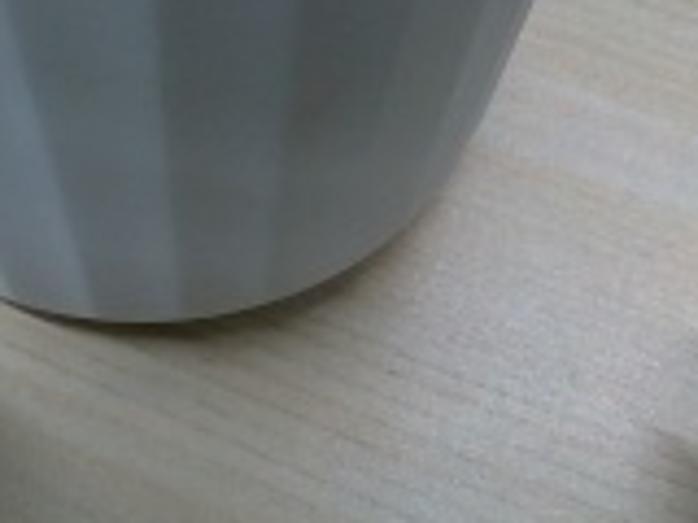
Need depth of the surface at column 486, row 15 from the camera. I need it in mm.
It's 82 mm away.
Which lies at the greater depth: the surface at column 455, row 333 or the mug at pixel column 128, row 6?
It's the surface at column 455, row 333.
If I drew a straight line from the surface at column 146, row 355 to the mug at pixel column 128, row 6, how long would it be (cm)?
~5.5 cm
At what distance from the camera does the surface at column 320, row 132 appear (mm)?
Maybe 79 mm.
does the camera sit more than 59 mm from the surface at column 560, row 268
yes
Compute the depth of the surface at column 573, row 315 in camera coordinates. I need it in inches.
Around 4.6 in.
